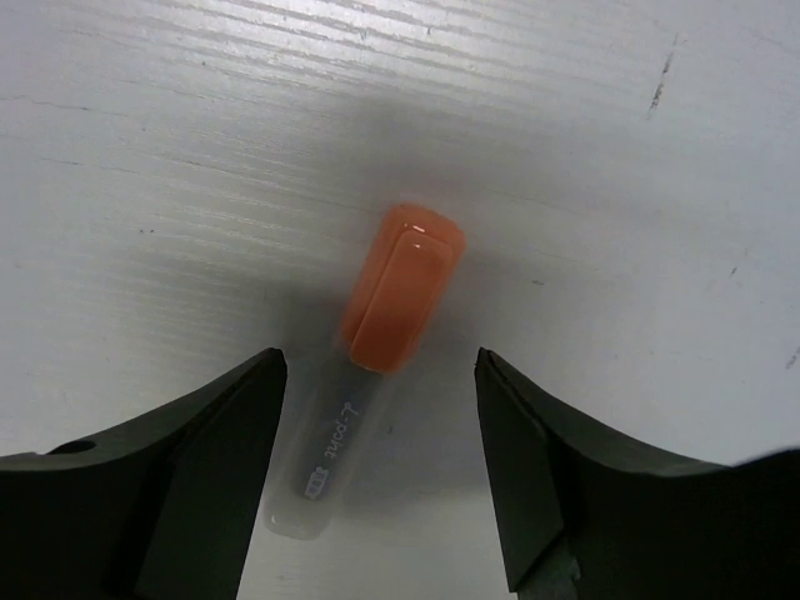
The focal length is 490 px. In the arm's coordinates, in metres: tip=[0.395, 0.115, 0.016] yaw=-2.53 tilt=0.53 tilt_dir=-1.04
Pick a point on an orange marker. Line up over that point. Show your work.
Orange marker: at (418, 246)
Where the gripper would land: (379, 361)
Gap right in the image ~ 0.011 m
Gap up in the image ~ 0.039 m
Image right, in the arm's axes = (cos(yaw), sin(yaw)) = (cos(-2.53), sin(-2.53)) = (-0.819, -0.574)
Image up, in the arm's axes = (-sin(yaw), cos(yaw)) = (0.574, -0.819)
Move = gap right * image right + gap up * image up = 0.011 * (-0.819, -0.574) + 0.039 * (0.574, -0.819) = (0.013, -0.038) m
Target = tip + move = (0.395, 0.115) + (0.013, -0.038) = (0.408, 0.077) m
Distance to move = sqrt(0.013**2 + (-0.038)**2) = 0.040 m
Lined up to begin with (within 0.02 m)? 0.040 >= 0.02, so no
